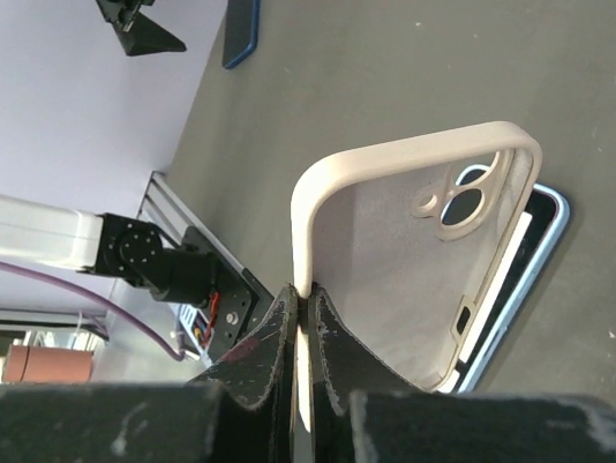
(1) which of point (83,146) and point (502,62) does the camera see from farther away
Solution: point (83,146)
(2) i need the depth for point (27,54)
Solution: about 613 mm
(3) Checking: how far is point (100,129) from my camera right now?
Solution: about 701 mm
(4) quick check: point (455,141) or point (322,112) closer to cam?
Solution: point (455,141)
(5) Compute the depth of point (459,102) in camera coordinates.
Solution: about 334 mm
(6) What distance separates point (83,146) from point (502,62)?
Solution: about 618 mm
